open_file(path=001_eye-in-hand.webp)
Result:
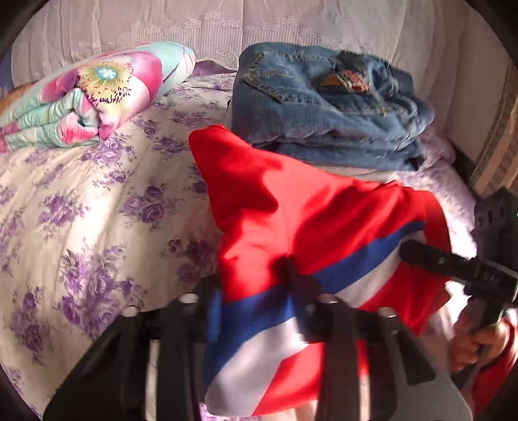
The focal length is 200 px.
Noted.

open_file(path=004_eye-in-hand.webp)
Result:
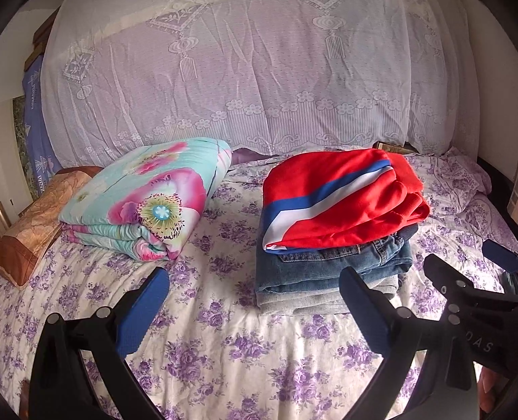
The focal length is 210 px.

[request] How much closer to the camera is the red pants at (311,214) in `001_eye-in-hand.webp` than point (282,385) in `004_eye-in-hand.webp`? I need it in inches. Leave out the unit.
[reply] 2.1
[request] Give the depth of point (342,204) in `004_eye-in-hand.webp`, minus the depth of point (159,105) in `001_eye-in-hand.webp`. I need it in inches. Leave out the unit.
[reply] -2.1
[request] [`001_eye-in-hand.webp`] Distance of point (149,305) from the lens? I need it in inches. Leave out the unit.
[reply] 4.0
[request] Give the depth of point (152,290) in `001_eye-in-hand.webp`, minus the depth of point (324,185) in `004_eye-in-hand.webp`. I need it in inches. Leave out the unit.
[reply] -6.5
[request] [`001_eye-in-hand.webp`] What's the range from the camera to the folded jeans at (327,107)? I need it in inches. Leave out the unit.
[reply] 5.3
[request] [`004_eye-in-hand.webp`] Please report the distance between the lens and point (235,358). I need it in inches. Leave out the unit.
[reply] 8.9
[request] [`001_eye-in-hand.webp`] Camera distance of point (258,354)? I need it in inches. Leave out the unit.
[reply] 3.4
